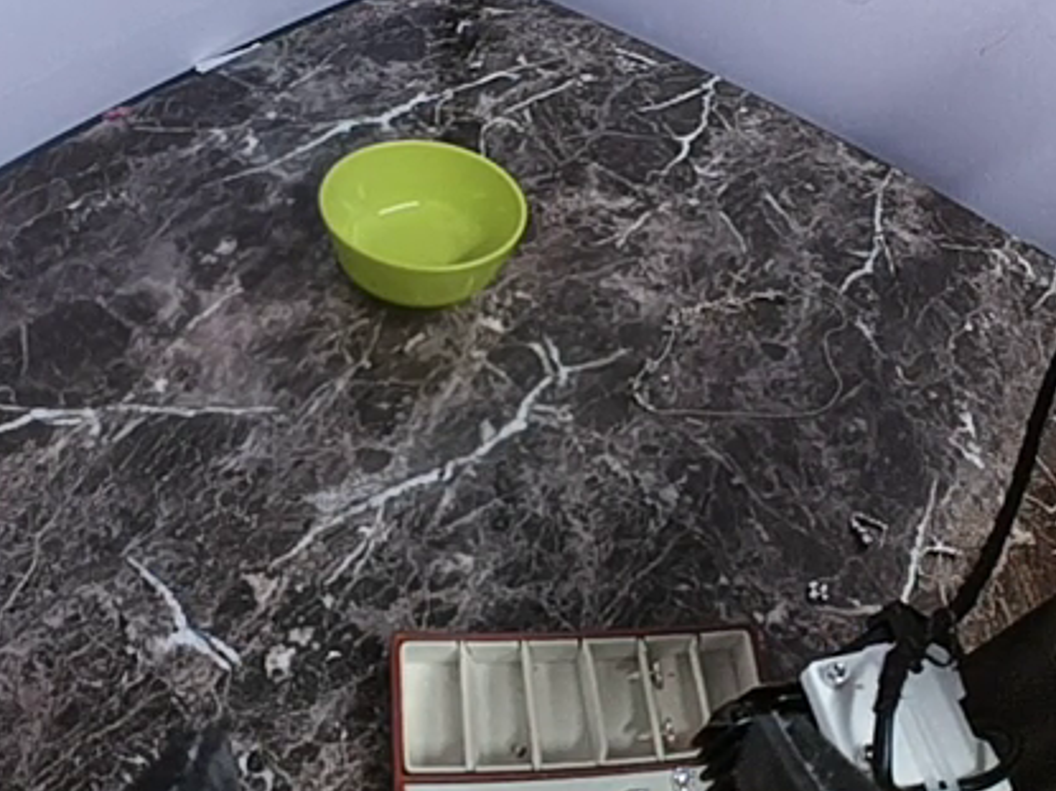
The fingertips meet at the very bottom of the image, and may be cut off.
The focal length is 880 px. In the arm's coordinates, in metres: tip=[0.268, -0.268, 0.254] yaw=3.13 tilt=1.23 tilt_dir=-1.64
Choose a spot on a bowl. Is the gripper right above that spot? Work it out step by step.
Bowl: pixel (426, 217)
Spot straight below the gripper: below the picture
Gap right in the picture: about -0.002 m
Gap up in the picture: about 0.385 m
Picture right, in the arm's axes = (cos(yaw), sin(yaw)) = (cos(3.13), sin(3.13)) = (-1.000, 0.012)
Picture up, in the arm's axes = (-sin(yaw), cos(yaw)) = (-0.012, -1.000)
Move = gap right * picture right + gap up * picture up = -0.002 * (-1.000, 0.012) + 0.385 * (-0.012, -1.000) = (-0.003, -0.385) m
Goal = tip + move = (0.268, -0.268) + (-0.003, -0.385) = (0.265, -0.653) m
Length of the move = sqrt((-0.003)^2 + (-0.385)^2) = 0.385 m
Lined up (within 0.02 m)? 0.385 >= 0.02, so no
